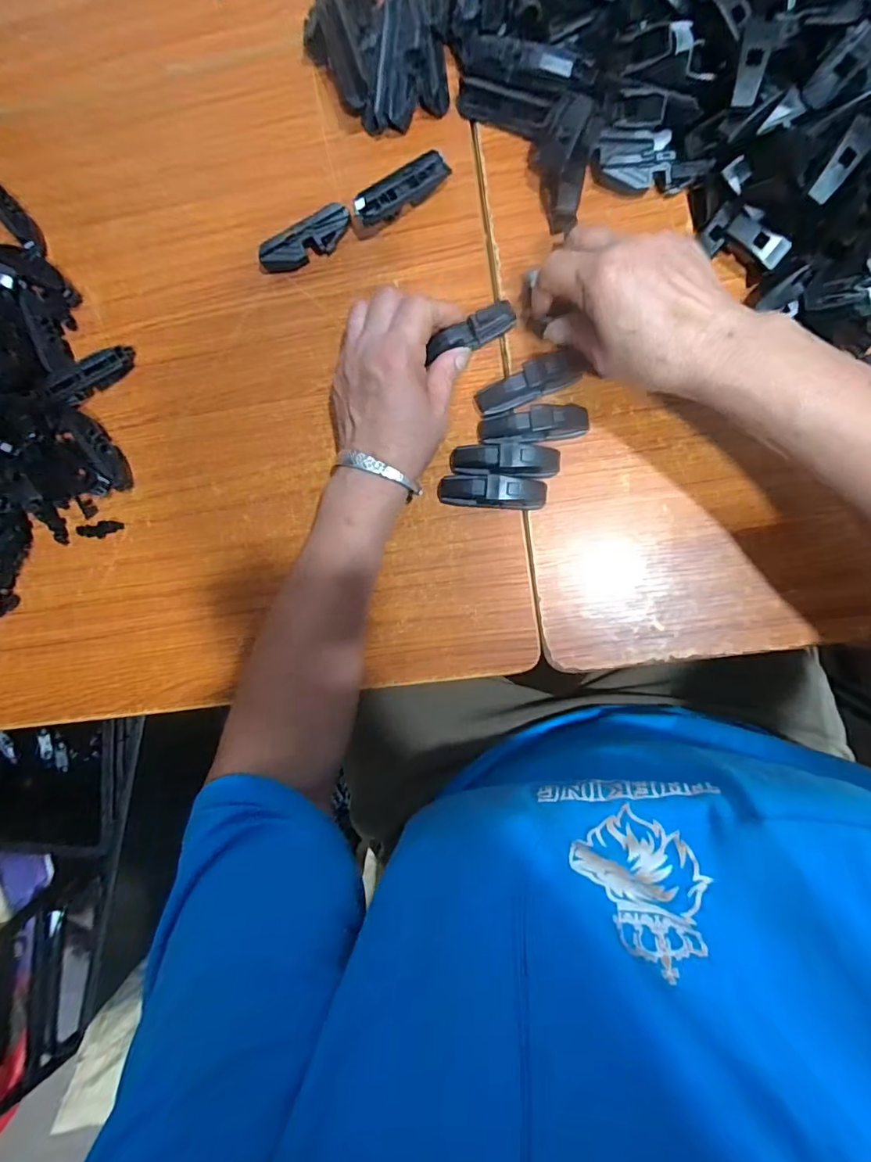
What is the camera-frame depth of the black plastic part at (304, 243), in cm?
37.9
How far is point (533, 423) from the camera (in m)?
0.348
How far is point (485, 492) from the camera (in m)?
0.348
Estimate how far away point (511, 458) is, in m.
0.345
